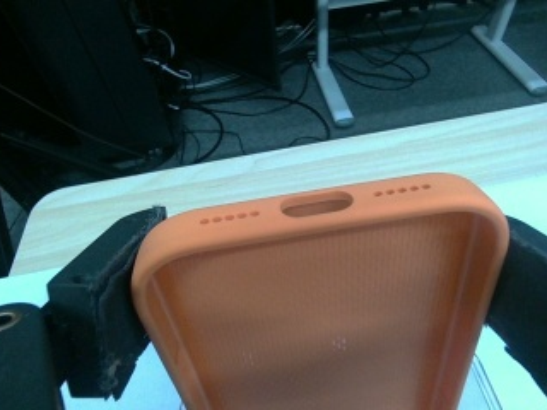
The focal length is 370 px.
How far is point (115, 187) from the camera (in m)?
0.32
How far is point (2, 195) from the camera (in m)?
1.21
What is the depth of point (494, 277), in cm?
8.0
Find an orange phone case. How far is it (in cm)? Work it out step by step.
Location: (313, 292)
Edges: (134, 297), (493, 290)
Apparent size = √((493 - 134)² + (297 - 290)²) = 359 px
Real size ≈ 7.6 cm
Depth = focal length × real size / apparent size = 370 × 7.6 / 359 = 7.8 cm
